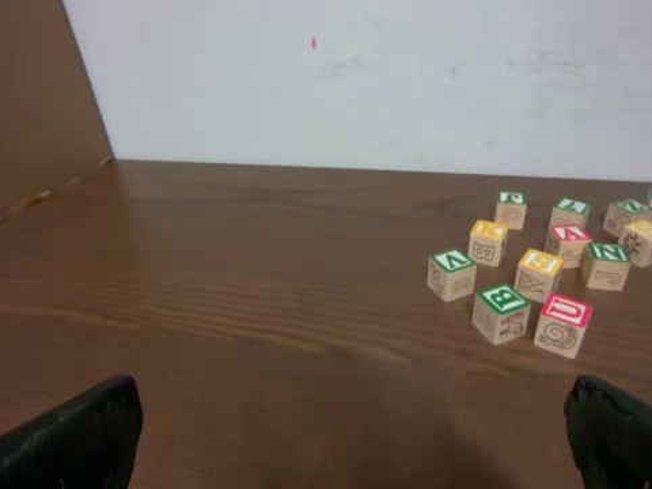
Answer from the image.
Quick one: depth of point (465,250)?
0.433 m
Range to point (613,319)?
0.335 m
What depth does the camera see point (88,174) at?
0.680 m
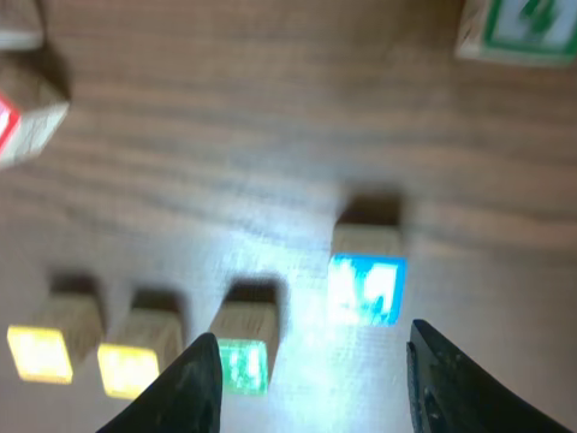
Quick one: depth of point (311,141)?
0.170 m
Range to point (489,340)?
0.194 m
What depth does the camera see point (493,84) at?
0.151 m
